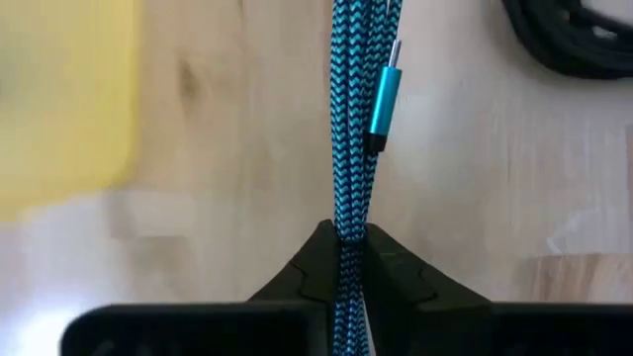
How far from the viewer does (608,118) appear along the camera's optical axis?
0.12 metres

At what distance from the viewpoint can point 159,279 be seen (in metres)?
0.15

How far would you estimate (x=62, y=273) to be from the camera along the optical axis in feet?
0.50

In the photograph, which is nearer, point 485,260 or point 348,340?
point 348,340

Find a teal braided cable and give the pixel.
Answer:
(353, 118)

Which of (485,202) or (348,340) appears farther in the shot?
(485,202)

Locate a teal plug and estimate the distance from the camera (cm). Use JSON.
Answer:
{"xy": [382, 99], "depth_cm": 8.7}

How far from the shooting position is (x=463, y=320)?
0.133ft

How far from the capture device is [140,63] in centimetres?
14.1

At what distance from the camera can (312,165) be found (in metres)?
0.13

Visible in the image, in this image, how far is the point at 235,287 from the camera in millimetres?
142

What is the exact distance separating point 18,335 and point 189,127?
0.14 meters

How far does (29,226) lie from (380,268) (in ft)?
0.57

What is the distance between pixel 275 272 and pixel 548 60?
0.14 metres

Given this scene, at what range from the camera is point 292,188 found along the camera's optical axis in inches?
5.34

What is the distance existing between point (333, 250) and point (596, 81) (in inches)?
4.70

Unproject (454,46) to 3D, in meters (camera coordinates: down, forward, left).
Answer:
(-0.052, 0.124, -0.053)

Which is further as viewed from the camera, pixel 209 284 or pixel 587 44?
pixel 209 284

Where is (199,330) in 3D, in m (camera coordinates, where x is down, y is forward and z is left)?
(0.016, 0.035, 0.013)
